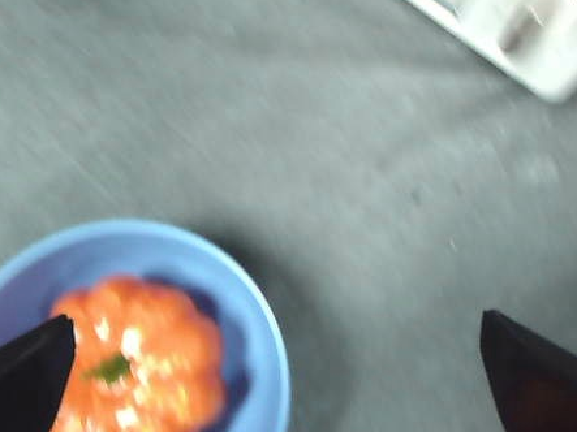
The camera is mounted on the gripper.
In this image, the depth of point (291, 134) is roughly 31.9 cm.
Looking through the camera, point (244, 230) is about 30.4 cm away.
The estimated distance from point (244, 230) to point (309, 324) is 5.8 cm.
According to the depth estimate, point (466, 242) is 30.7 cm from the camera.
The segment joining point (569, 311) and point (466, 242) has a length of 5.9 cm.
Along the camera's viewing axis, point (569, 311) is 30.0 cm out.
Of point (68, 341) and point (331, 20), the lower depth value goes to point (68, 341).
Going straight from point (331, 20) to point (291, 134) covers 7.6 cm.
